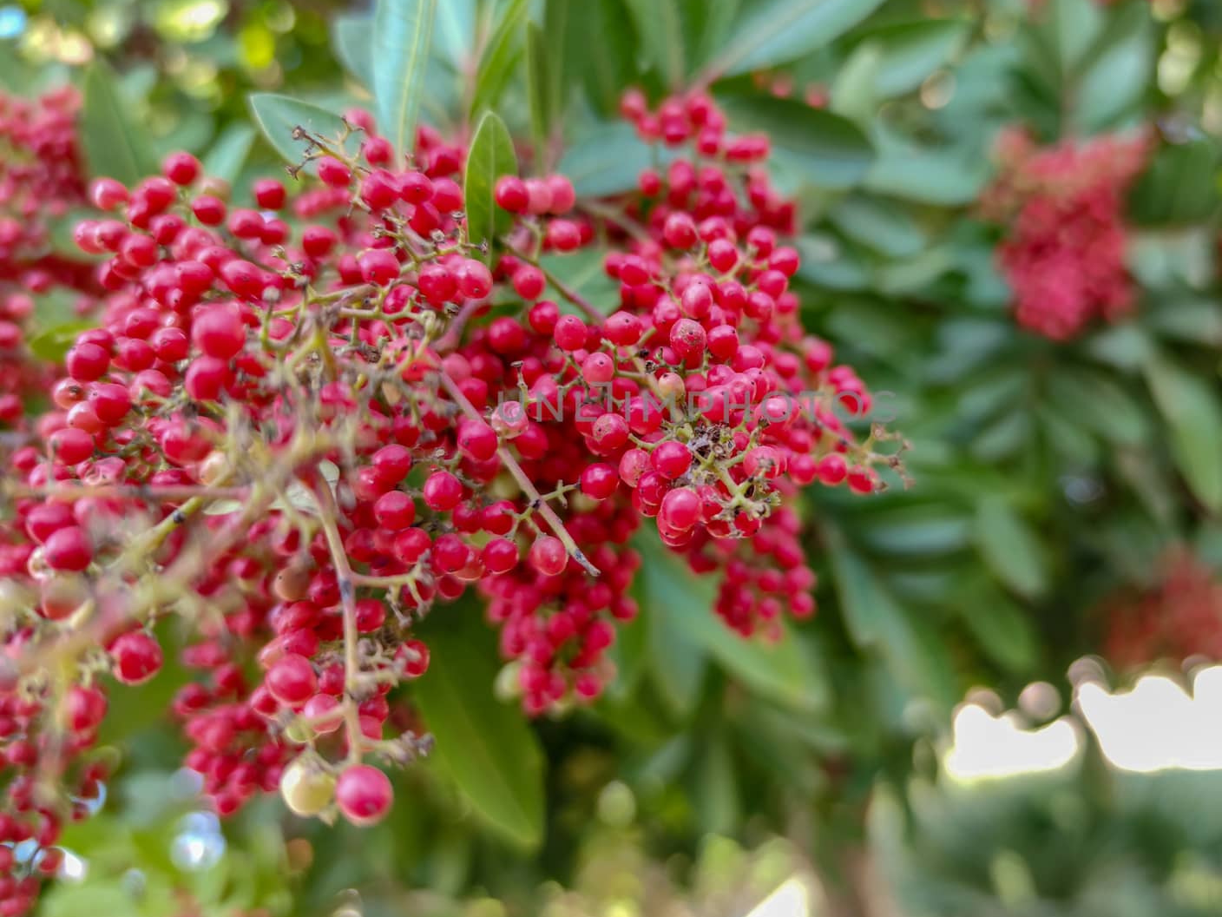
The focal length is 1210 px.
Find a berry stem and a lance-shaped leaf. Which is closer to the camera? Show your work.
Berry stem: at (349, 617), depth: about 12.3 cm
Lance-shaped leaf: at (485, 180), depth: about 15.9 cm
Comparison: 12.3 < 15.9
Closer: berry stem
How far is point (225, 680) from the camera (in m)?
0.18
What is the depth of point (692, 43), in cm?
23.1
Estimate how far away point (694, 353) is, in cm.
14.6
